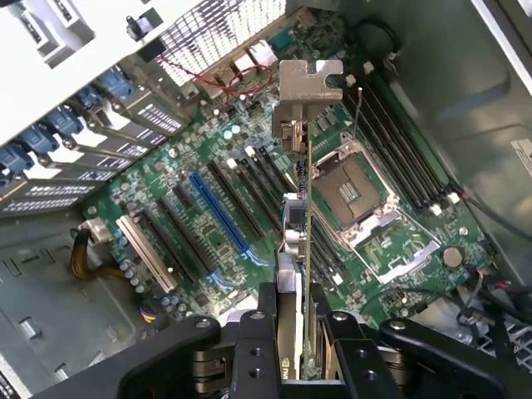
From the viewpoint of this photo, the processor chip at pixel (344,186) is thirty-two centimetres away.
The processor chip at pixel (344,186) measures five centimetres across.
